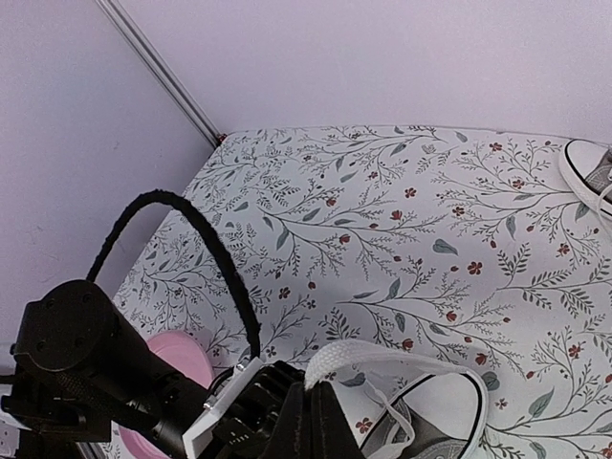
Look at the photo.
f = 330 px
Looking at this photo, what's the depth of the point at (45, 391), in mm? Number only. 148
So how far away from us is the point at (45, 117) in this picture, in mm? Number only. 476
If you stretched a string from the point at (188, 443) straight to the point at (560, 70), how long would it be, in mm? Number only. 511
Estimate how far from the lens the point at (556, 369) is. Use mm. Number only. 220
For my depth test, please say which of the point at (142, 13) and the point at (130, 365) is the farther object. point at (142, 13)
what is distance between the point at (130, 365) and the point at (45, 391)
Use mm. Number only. 83
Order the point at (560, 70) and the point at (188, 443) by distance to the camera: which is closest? point at (188, 443)
